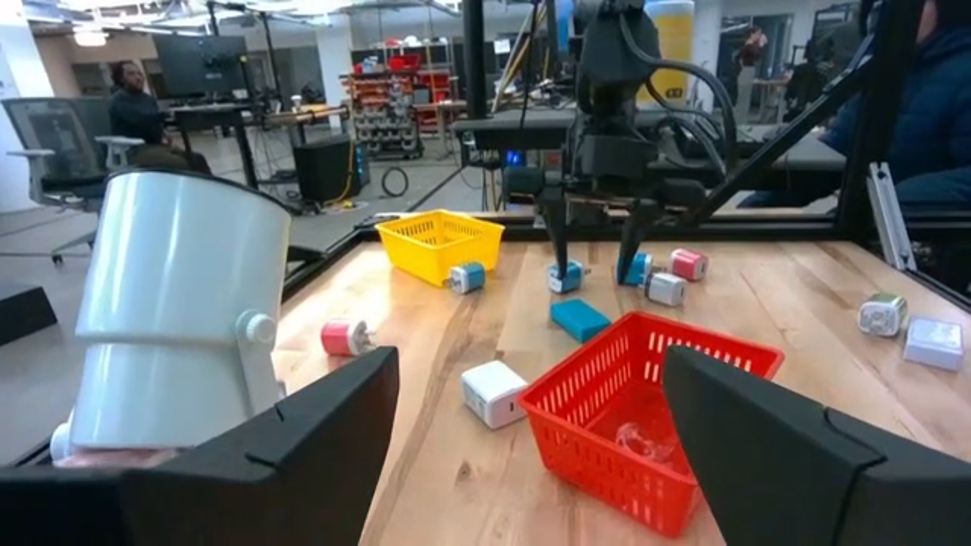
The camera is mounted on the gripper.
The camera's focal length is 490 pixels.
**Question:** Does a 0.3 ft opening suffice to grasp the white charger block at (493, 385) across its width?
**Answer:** yes

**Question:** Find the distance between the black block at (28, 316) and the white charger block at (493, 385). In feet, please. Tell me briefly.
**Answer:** roughly 10.4 ft

